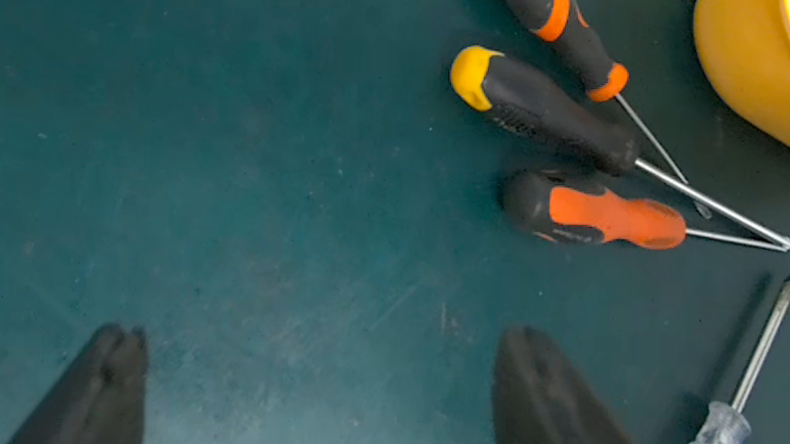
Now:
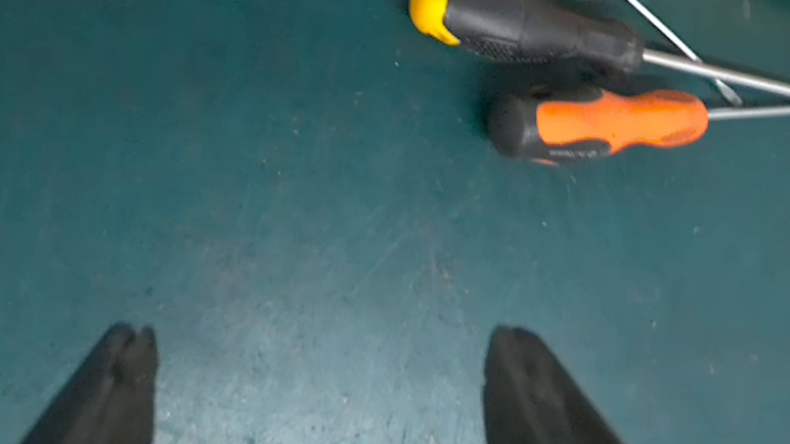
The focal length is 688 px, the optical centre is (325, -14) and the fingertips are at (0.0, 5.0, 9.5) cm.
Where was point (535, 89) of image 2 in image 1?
[548, 172]
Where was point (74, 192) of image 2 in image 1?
[145, 190]
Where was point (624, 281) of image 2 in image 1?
[602, 360]
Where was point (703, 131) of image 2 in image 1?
[680, 241]
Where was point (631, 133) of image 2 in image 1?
[622, 229]
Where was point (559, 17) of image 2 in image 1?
[572, 108]
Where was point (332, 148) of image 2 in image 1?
[369, 193]
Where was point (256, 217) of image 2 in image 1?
[298, 241]
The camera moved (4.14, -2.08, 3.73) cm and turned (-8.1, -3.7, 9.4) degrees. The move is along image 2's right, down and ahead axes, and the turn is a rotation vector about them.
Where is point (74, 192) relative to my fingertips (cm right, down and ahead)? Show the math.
Match in image 1: (145, 190)
Lens distortion: small
Corrected for the turn = (145, 190) rotated by (8.1, 3.7, -9.4) degrees = (223, 108)
Disparity in x = 223 - 74 = 149 px
Pixels from centre = 223 - 325 = -102 px
Depth = (focal length · move right - pixels from centre · move ahead) / disparity = (688 · 4.14 - (-102) · 3.73) / 149 = (2848.32 - (-380.46)) / 149 = 3228.78 / 149 = 21.7 cm
Right of the camera ≈ -7.9 cm
Down from the camera ≈ 6.1 cm
Offset = (right, down, depth) - fingertips = (-7.9, 6.1, 21.7) - (0.0, 5.0, 9.5) = (-7.9, 1.1, 12.2) cm
Between the fingers? no
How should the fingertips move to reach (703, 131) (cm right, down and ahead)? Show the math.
Match in image 1: (680, 241)
Lens distortion: small, but non-square pixels can throw off triangulation
Estimated depth ≈ 25.4 cm
Right of the camera ≈ 14.0 cm
Down from the camera ≈ 5.0 cm
Offset = (right, down, depth) - fingertips = (14.0, 5.0, 25.4) - (0.0, 5.0, 9.5) = (14.0, 0.0, 15.9) cm
Between the fingers? no
